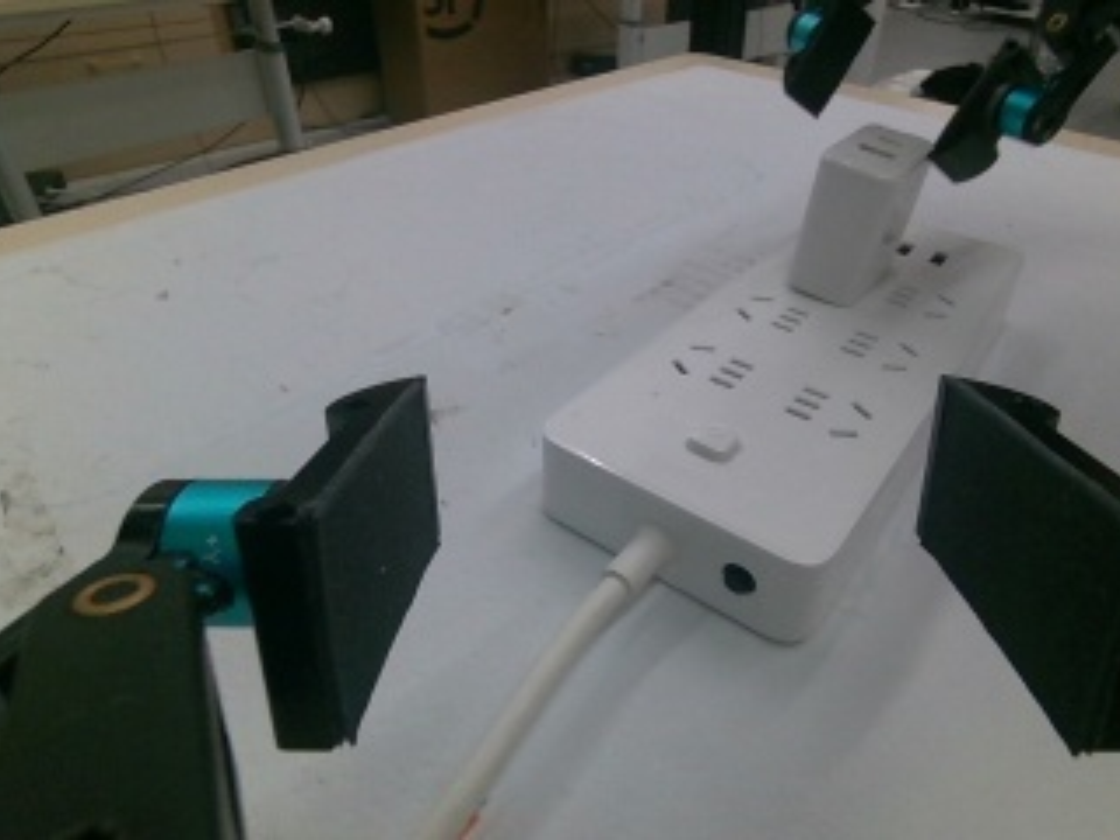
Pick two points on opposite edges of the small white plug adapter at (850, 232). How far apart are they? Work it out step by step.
Actual size ≈ 6.0 cm
Opposite edges: (829, 298), (885, 132)
Size in pixels = √((885 − 829)² + (298 − 132)²) = 175 px
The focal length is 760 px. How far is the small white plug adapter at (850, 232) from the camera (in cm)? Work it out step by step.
Distance = focal length × actual size / size in pixels = 760 × 6.0 / 175 = 26.1 cm
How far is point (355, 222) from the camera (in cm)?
39.9
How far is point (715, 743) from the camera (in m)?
0.168
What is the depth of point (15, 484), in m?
0.229
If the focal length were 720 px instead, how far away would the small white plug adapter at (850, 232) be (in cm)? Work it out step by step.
Distance = focal length × actual size / size in pixels = 720 × 6.0 / 175 = 24.7 cm
